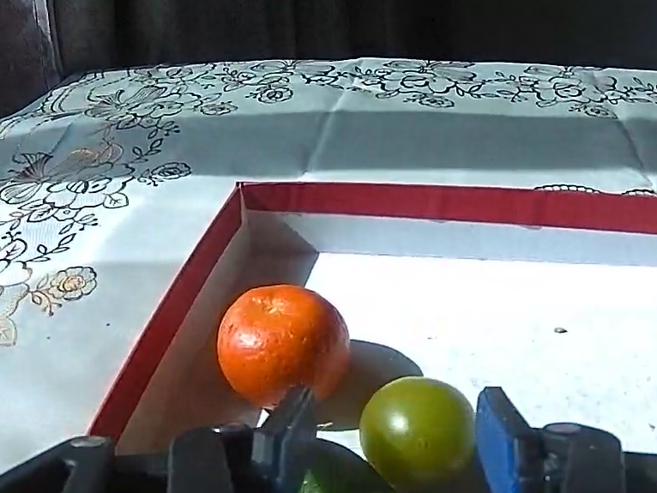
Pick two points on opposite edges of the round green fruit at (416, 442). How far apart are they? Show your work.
Real span ≈ 3.3 cm
Opposite edges: (415, 375), (418, 489)
Apparent span = sqrt((418 - 415)^2 + (489 - 375)^2) = 114 px
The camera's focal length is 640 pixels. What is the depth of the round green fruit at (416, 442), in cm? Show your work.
Depth = focal length * real span / apparent span = 640 * 3.3 / 114 = 18.5 cm
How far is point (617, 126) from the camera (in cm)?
42.1
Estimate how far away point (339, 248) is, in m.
0.287
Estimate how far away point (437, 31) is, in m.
1.252
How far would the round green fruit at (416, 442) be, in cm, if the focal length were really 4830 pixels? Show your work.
Depth = focal length * real span / apparent span = 4830 * 3.3 / 114 = 139.8 cm
